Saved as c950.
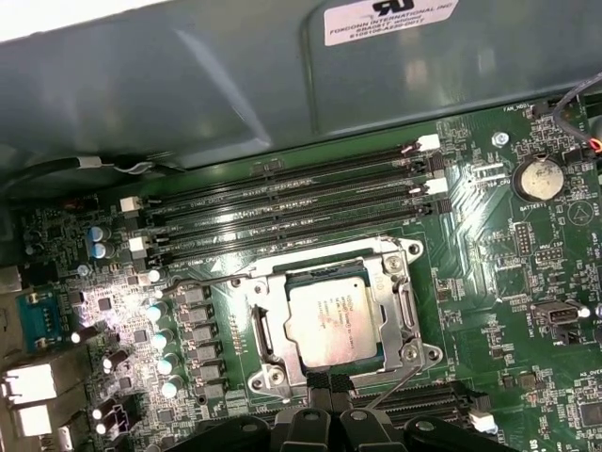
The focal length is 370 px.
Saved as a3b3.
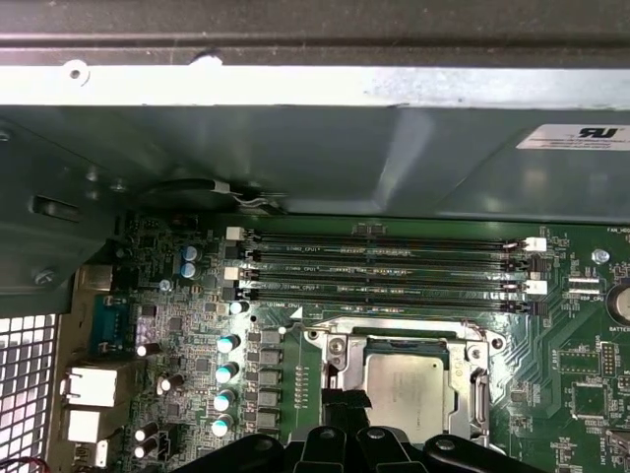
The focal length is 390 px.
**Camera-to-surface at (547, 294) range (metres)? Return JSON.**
{"estimate_m": 0.199}

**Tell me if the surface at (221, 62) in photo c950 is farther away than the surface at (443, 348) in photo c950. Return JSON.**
{"estimate": false}

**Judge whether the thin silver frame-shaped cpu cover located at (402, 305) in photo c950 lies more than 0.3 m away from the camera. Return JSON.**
{"estimate": false}

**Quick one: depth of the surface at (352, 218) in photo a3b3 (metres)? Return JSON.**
{"estimate_m": 0.210}

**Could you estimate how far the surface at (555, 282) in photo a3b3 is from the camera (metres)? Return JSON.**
{"estimate_m": 0.200}

